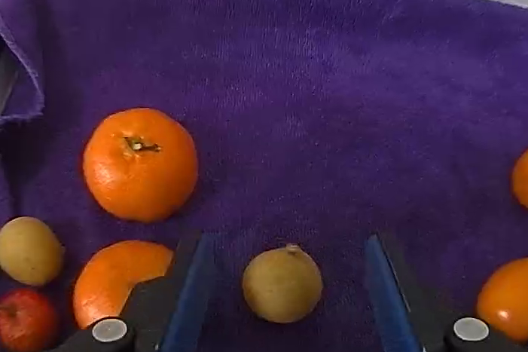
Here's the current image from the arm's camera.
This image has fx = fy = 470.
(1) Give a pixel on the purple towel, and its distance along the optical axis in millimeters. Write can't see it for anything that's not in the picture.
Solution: [297, 68], 233 millimetres
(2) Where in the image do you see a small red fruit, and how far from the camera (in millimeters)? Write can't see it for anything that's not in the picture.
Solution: [22, 317], 122 millimetres
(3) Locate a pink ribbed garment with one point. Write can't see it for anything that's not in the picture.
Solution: can't see it
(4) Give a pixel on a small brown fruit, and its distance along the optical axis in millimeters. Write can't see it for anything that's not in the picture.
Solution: [282, 284], 142 millimetres
